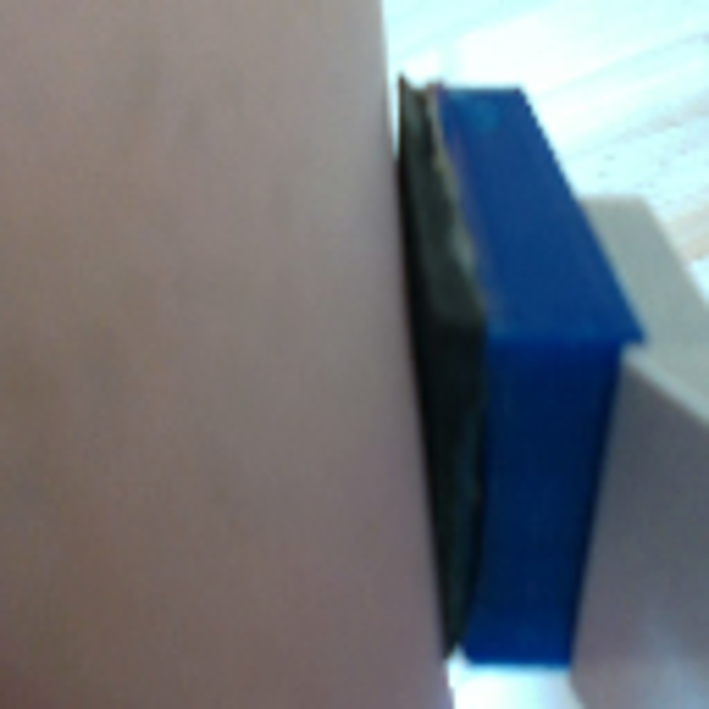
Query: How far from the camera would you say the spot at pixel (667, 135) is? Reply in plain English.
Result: The camera is 40.9 centimeters from the spot at pixel (667, 135).
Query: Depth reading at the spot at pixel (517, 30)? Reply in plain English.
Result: The spot at pixel (517, 30) sits about 38.4 centimeters away.
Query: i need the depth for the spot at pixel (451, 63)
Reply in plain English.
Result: It's about 39.0 centimeters away.
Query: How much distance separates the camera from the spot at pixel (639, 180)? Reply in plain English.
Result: Roughly 41.9 centimeters from the viewpoint.
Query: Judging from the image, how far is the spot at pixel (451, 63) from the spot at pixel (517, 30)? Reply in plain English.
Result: Just about 3.8 centimeters.
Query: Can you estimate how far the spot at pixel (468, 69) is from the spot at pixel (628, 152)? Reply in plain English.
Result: Just about 10.6 centimeters.
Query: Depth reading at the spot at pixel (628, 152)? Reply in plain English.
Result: It's 41.3 centimeters away.
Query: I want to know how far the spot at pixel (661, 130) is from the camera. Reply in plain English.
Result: Roughly 40.7 centimeters.
